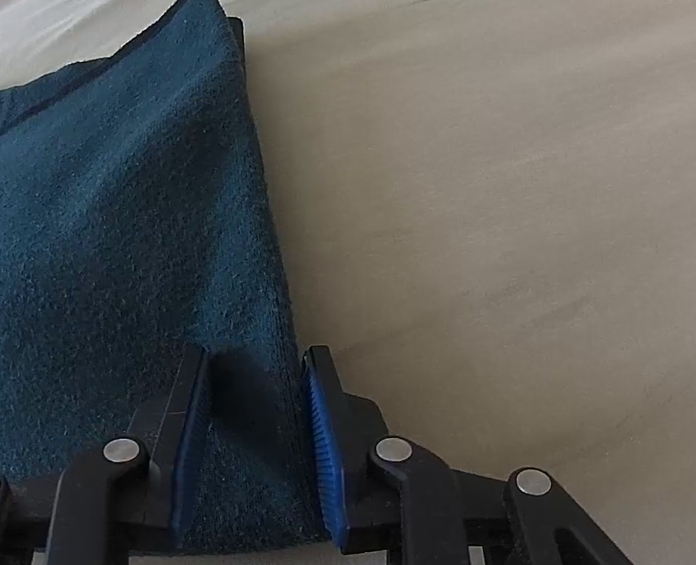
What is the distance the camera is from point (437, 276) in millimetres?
141

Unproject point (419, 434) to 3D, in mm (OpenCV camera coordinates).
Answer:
(20, 41, 121)

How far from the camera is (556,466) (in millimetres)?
111

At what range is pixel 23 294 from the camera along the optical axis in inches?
5.23

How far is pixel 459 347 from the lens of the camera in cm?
13.0

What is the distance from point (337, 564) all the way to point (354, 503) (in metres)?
0.048

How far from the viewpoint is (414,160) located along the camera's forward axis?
0.527 ft

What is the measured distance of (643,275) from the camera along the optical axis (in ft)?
0.425

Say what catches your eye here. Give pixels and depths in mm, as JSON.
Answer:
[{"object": "sweater", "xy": [27, 270], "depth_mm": 138}]

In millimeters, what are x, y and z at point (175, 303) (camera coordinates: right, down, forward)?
(-50, 7, 131)

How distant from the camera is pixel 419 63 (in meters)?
0.182

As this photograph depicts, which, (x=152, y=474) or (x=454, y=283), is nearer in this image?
(x=152, y=474)

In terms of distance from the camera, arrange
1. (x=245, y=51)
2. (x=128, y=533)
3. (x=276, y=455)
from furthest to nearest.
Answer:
(x=245, y=51)
(x=276, y=455)
(x=128, y=533)

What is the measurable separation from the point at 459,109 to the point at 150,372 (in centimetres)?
14.3

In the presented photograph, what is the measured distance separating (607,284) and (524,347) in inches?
1.39

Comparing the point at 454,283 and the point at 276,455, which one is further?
the point at 454,283

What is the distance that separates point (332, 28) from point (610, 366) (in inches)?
7.30

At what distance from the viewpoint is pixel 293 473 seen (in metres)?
0.107
